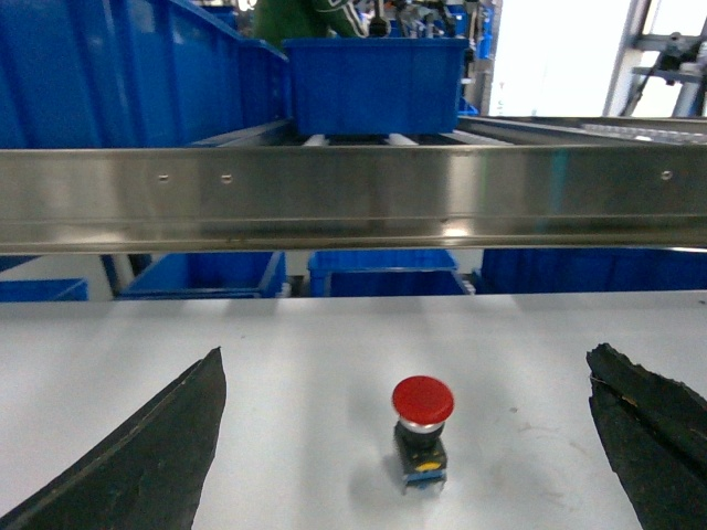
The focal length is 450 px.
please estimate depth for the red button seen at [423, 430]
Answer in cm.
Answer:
That's 26.7 cm.
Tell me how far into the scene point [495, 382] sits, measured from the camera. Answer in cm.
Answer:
Around 39.1 cm.
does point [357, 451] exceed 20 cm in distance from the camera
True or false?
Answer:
True.
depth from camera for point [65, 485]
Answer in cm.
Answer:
6.5 cm, roughly.
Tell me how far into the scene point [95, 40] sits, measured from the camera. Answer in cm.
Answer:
38.1 cm or so.
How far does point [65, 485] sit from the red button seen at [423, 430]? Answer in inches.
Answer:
Just about 8.9 in.
